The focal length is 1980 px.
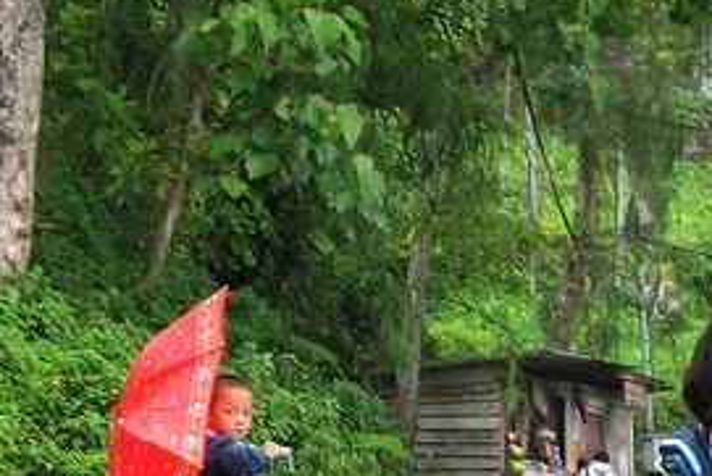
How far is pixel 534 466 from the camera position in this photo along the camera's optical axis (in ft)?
93.9

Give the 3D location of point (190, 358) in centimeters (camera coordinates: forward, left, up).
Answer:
(714, 60, -44)

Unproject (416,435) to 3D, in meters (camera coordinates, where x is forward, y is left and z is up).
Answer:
(28.23, -0.86, -2.81)

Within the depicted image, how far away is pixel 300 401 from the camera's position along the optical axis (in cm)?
1723

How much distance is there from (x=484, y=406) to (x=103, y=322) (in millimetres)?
13995

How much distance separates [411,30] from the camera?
1702 cm

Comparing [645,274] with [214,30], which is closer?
[214,30]

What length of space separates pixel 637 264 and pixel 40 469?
17.7 metres

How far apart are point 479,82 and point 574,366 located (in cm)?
985

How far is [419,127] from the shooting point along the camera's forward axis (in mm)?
17930

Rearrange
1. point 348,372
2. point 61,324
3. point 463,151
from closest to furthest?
point 61,324 → point 463,151 → point 348,372

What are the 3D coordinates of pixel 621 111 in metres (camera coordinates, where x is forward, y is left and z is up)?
(23.87, -3.18, 1.51)

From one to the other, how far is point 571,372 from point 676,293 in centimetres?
1579

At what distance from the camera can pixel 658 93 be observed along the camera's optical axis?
24507 millimetres

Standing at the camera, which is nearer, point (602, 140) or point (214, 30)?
point (214, 30)

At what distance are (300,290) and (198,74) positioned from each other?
6.02 meters

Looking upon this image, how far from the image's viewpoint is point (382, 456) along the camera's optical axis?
69.3 ft

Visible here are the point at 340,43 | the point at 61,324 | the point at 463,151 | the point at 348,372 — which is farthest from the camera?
the point at 348,372

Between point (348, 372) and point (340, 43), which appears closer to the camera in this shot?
point (340, 43)

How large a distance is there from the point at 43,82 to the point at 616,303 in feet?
49.1

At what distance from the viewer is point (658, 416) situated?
1529 inches

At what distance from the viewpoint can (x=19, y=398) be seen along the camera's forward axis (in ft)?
42.4

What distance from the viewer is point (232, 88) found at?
40.5 feet
